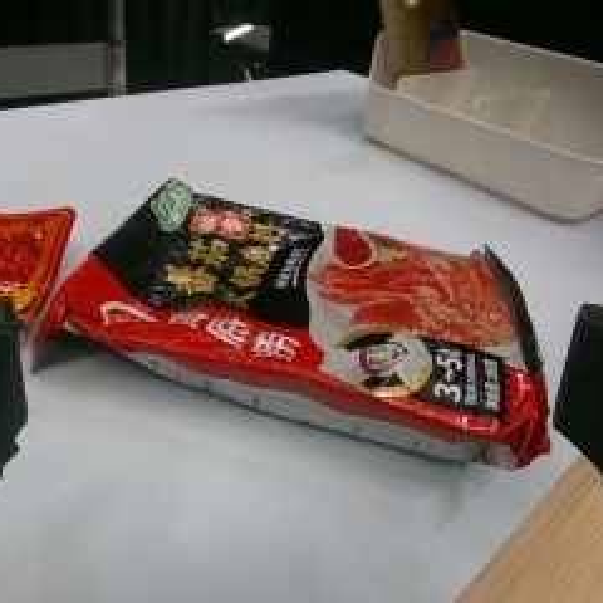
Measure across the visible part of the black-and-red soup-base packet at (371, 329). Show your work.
Actual span ≈ 19.2 cm
Endpoints: (87, 259), (540, 372)
Span in the image = √((540 - 87)² + (372 - 259)²) = 467 px
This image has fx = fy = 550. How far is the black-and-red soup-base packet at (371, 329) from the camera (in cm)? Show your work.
Depth = focal length · actual span / span in the image = 550 · 19.2 / 467 = 22.6 cm
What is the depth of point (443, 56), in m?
0.516
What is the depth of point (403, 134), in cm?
48.1
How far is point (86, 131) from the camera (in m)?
0.463
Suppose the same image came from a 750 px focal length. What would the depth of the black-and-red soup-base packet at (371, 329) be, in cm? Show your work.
Depth = focal length · actual span / span in the image = 750 · 19.2 / 467 = 30.8 cm
